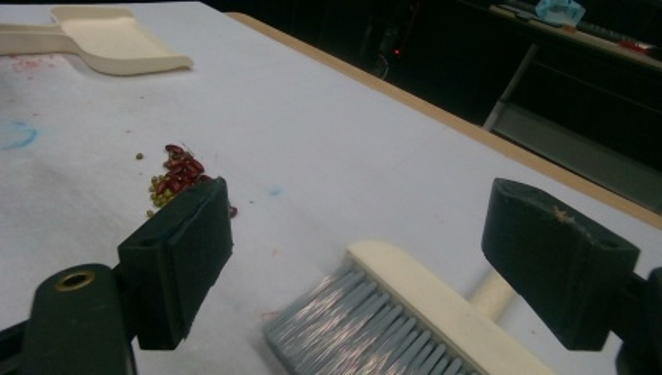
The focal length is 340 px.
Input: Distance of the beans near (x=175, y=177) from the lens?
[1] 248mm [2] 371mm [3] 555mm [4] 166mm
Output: 1
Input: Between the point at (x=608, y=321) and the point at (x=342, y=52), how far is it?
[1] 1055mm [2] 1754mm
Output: 2
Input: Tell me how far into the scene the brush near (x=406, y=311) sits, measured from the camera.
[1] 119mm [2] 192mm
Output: 2
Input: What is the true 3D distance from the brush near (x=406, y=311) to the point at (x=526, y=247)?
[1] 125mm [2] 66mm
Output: 1
